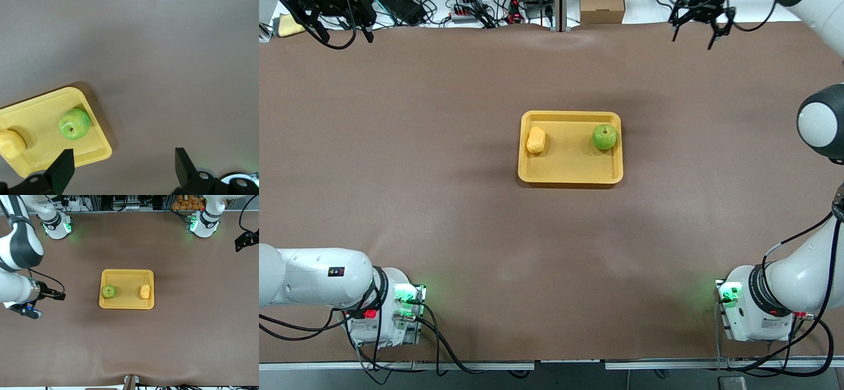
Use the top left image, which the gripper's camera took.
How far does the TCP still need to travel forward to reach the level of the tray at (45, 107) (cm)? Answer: 33.1 centimeters
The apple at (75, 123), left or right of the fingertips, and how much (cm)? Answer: left 14.3 centimeters
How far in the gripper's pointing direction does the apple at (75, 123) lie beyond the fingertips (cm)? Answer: 27.5 centimeters
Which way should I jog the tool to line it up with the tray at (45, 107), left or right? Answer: left
